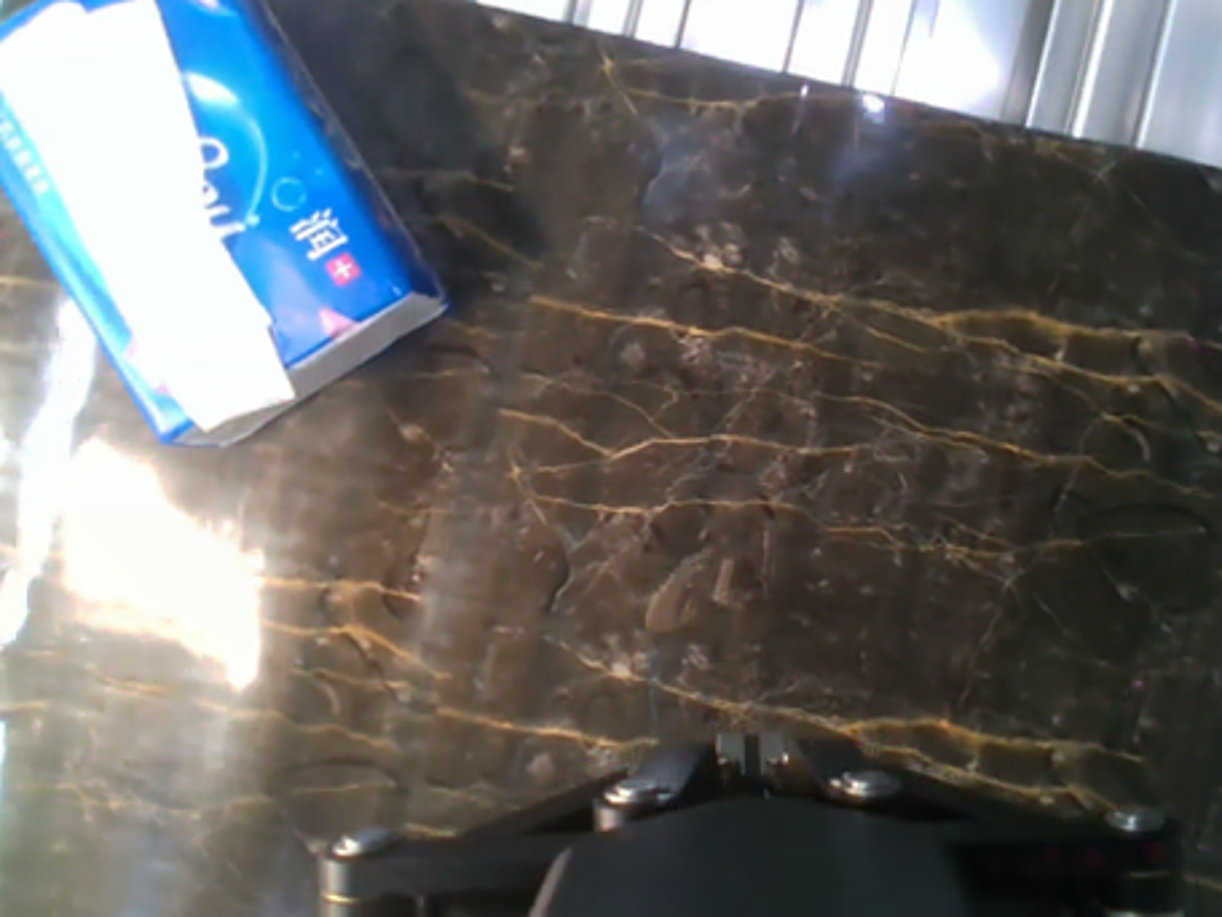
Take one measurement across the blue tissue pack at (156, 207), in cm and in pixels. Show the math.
Physical size ≈ 9.7 cm
Edge pixels: (54, 272), (325, 103)
Apparent size = √((325 − 54)² + (272 − 103)²) = 319 px
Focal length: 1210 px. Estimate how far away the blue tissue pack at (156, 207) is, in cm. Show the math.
Depth = focal length × physical size / apparent size = 1210 × 9.7 / 319 = 36.8 cm
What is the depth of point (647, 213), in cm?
42.3
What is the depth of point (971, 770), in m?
0.422
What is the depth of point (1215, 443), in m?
0.424
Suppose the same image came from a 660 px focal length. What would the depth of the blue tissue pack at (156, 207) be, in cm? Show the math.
Depth = focal length × physical size / apparent size = 660 × 9.7 / 319 = 20.1 cm
